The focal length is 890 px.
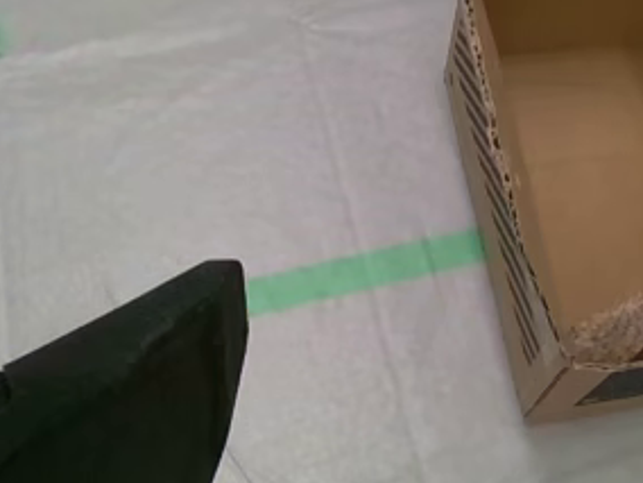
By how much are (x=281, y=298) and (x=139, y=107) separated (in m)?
0.133

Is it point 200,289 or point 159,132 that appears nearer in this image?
point 200,289

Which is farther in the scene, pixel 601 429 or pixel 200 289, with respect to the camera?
pixel 601 429

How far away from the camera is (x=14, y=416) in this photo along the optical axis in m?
0.072

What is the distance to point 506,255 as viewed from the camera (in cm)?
38.6

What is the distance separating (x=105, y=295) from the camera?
17.72 inches

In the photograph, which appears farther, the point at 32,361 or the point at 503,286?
the point at 503,286

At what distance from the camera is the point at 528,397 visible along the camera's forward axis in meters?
0.398

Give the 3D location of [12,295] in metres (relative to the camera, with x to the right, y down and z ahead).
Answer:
(-0.144, 0.024, 0.451)

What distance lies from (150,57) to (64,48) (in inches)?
1.84

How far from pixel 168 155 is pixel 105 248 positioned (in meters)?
0.058

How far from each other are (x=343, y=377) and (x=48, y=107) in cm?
21.3

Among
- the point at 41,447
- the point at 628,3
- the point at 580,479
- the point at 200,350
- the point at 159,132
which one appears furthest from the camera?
the point at 159,132

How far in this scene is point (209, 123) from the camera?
0.486 meters

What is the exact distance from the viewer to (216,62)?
50.1 centimetres

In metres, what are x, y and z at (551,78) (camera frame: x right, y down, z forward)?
(0.128, -0.091, 0.483)

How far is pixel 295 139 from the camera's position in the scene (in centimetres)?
48.1

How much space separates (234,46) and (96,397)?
0.447 metres

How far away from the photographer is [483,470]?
412 millimetres

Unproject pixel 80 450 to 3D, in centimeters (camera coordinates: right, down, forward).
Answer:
(-1.8, 1.6, 7.4)

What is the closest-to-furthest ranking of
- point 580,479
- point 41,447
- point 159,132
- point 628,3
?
1. point 41,447
2. point 580,479
3. point 628,3
4. point 159,132

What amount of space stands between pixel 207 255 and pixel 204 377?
14.29 inches

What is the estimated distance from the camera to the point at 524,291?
33.7 centimetres
